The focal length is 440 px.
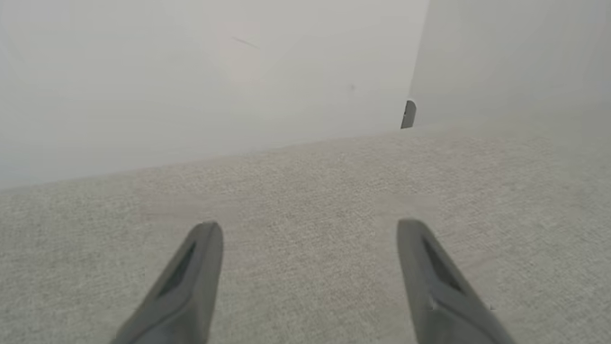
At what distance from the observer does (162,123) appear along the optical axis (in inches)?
19.99

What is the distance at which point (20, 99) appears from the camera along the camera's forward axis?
432 mm

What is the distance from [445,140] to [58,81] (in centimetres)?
37.4

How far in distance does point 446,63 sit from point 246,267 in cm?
67.6

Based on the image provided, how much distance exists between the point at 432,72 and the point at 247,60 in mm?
389

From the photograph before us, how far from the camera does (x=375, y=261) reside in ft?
0.695

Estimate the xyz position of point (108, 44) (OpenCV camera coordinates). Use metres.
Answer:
(-0.198, -0.128, 0.439)

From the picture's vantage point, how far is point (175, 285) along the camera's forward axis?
0.085 m

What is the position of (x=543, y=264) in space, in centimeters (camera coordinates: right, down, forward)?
(11.9, 4.6, 21.7)

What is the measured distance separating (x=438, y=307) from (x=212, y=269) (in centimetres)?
4.5

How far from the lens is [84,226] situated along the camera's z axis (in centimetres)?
22.7

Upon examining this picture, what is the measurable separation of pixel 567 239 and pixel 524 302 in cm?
6.5

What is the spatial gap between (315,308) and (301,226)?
0.182ft

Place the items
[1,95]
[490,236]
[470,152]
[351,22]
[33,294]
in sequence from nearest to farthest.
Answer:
[33,294], [490,236], [470,152], [1,95], [351,22]

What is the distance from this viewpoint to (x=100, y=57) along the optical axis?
17.43 inches

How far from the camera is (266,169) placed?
287mm

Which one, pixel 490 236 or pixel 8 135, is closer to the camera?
pixel 490 236

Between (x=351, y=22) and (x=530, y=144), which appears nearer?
(x=530, y=144)

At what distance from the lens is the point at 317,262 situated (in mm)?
209

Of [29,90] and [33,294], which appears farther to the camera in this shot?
[29,90]

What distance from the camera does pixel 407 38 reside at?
59.6 cm

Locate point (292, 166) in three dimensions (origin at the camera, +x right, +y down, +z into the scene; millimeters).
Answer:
(-9, -4, 292)

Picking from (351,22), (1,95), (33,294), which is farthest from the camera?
(351,22)
